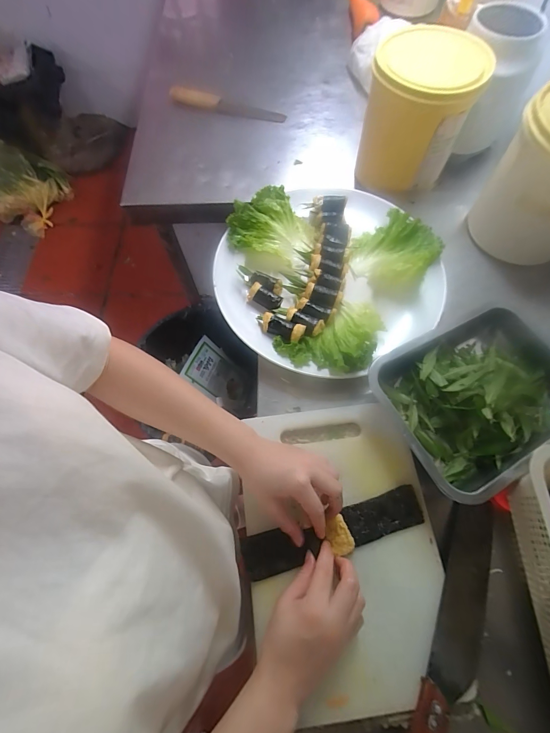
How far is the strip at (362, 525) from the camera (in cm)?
38.1
